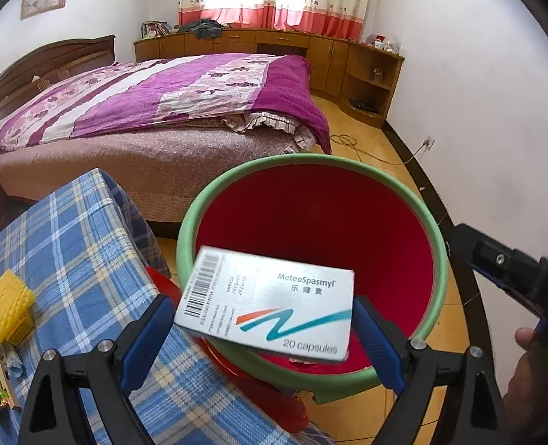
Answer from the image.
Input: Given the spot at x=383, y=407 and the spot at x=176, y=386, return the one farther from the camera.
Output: spot at x=383, y=407
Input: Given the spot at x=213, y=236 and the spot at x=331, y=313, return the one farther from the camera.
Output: spot at x=213, y=236
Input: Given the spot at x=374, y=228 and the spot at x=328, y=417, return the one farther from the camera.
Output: spot at x=328, y=417
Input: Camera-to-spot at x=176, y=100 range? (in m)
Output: 0.56
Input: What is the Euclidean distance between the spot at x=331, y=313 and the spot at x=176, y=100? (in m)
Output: 0.69
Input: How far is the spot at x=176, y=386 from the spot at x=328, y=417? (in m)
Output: 0.61
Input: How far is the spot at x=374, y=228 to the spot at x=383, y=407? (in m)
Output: 0.64
